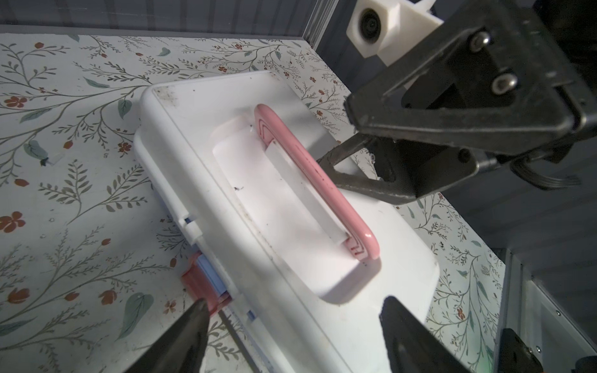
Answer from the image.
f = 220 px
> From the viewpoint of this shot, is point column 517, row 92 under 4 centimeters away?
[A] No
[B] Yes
[A]
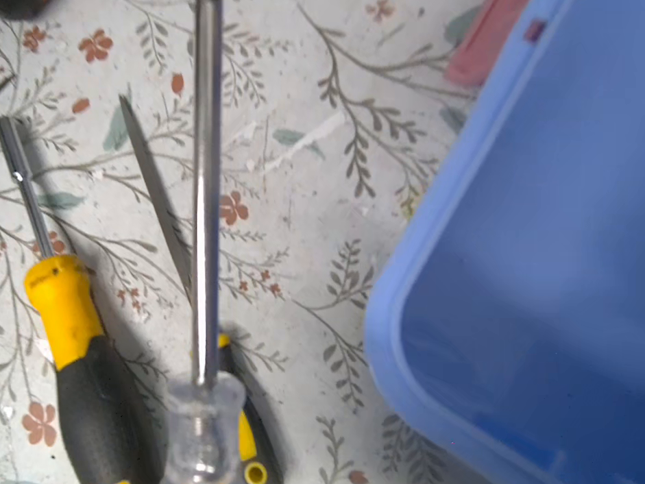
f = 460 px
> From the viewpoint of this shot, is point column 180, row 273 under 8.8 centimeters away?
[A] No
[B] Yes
[A]
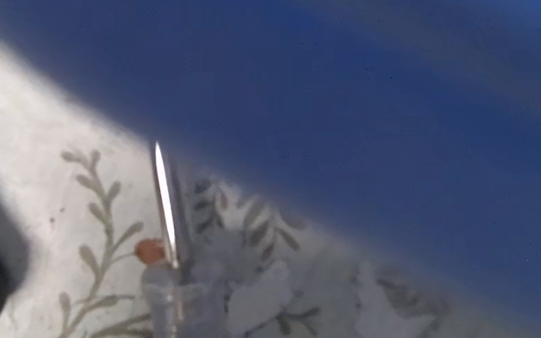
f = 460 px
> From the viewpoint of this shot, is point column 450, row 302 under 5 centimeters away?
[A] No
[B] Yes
[A]
